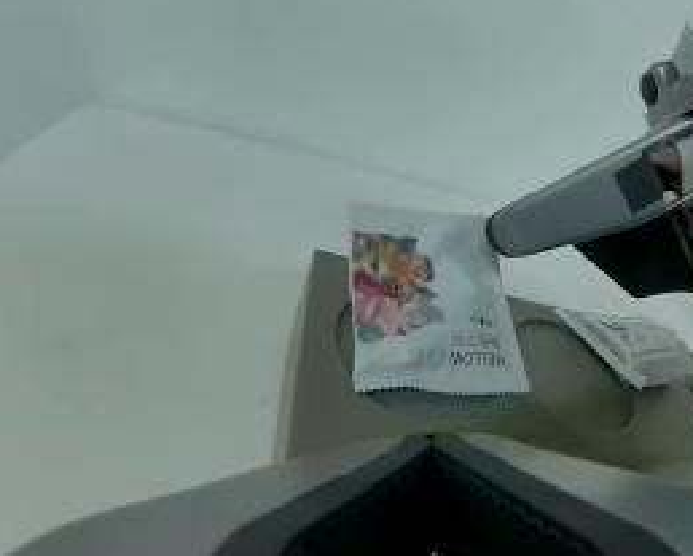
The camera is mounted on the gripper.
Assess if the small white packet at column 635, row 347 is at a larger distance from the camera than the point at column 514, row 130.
nope
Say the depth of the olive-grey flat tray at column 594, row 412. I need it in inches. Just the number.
6.8
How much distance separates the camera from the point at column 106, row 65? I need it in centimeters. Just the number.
40.9
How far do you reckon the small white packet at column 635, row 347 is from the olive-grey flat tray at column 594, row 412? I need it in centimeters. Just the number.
5.6
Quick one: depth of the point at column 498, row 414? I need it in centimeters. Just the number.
16.1
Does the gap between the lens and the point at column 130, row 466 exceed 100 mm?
yep
